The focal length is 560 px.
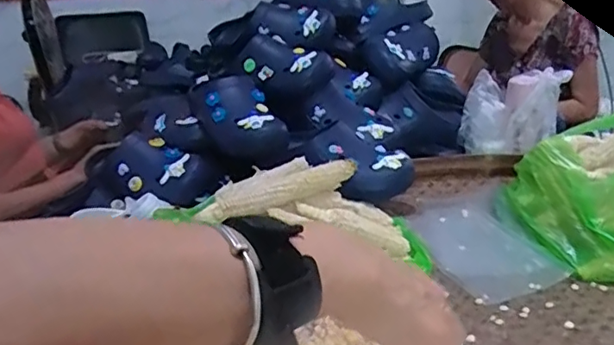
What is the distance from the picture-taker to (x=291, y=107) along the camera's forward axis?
40.66 inches

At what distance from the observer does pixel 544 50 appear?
5.327ft

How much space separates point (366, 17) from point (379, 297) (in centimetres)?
107.2

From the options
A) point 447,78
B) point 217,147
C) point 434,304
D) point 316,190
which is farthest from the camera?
point 447,78

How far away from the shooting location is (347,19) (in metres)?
1.202

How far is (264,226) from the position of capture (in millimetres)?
242

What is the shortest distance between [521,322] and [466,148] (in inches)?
20.87

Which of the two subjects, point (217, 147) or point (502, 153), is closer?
point (217, 147)

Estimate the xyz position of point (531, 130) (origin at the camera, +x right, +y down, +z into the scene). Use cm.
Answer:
(44.7, -8.3, 111.8)

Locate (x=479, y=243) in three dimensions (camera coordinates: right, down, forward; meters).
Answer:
(0.277, 0.114, 0.902)

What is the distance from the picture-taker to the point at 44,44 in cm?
205.4

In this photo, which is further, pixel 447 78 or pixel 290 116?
pixel 447 78

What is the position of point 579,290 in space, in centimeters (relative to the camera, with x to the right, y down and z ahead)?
(37.5, 16.2, 77.5)

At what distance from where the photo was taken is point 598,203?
2.614 ft

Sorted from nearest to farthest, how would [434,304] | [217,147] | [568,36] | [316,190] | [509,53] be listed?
[434,304]
[316,190]
[217,147]
[568,36]
[509,53]

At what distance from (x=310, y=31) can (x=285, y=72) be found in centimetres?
14.4

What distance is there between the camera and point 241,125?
0.909 m

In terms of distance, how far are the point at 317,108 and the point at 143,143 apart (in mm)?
321

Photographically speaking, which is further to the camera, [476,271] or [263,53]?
[263,53]

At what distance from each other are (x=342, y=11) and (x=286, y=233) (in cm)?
101.2

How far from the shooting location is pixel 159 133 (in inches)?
41.93

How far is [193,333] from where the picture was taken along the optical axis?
220mm
